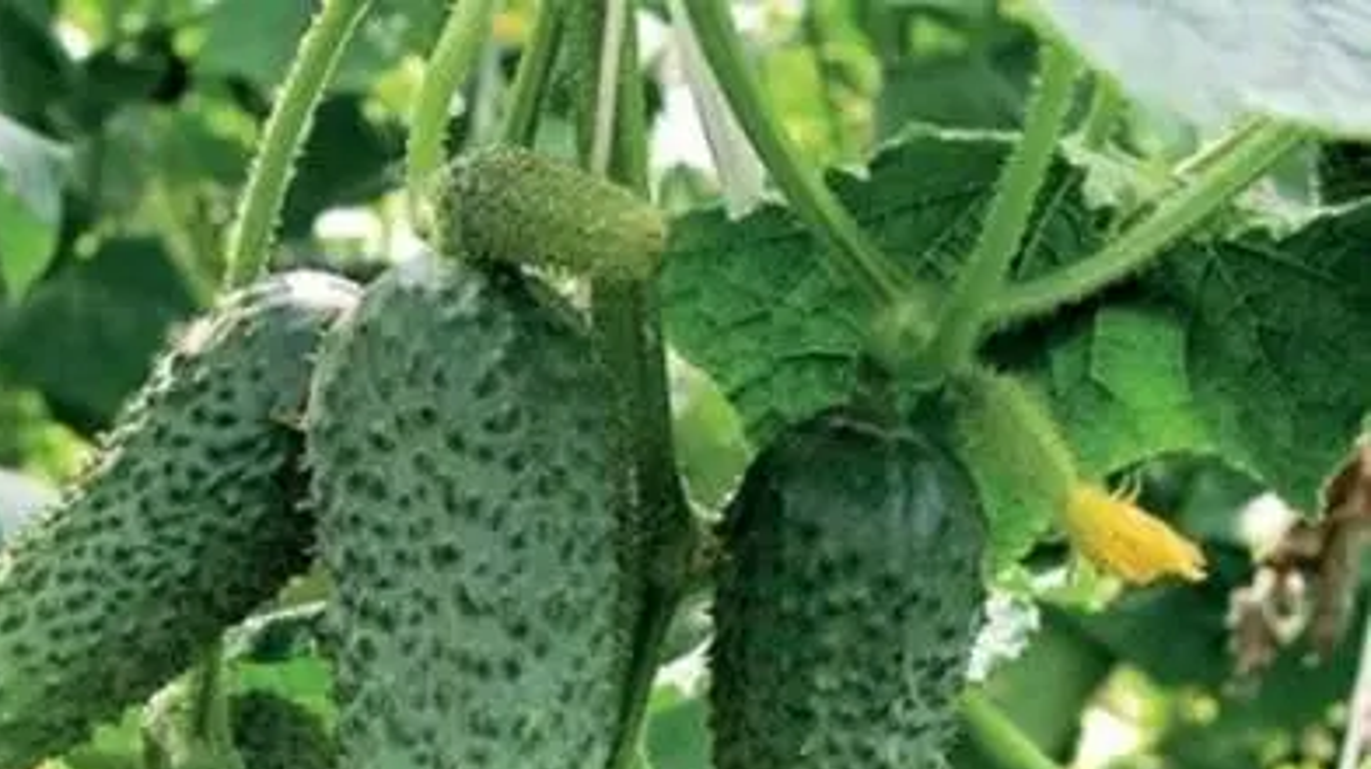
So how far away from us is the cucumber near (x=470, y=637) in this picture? ~83.3 cm.
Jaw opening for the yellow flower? ~1.0 cm.
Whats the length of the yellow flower ~2.1 cm.
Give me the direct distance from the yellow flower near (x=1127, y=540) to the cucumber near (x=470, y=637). ~10.2 cm.
